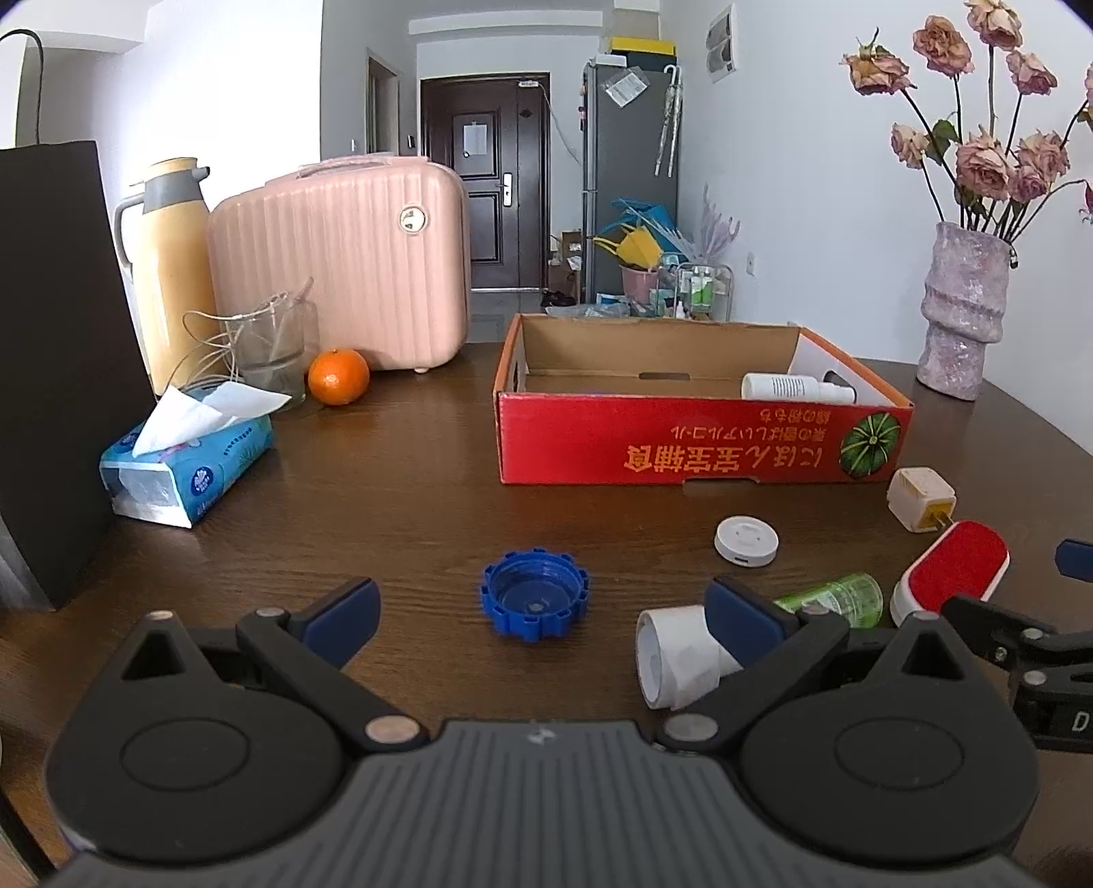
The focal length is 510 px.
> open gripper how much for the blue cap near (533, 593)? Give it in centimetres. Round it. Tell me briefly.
I'd estimate 5 cm.
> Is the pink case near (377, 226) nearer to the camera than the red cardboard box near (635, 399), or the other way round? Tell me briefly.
The red cardboard box is nearer.
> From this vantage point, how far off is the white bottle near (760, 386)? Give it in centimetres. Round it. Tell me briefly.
Roughly 36 cm.
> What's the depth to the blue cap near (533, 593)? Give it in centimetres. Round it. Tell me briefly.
The depth is 26 cm.
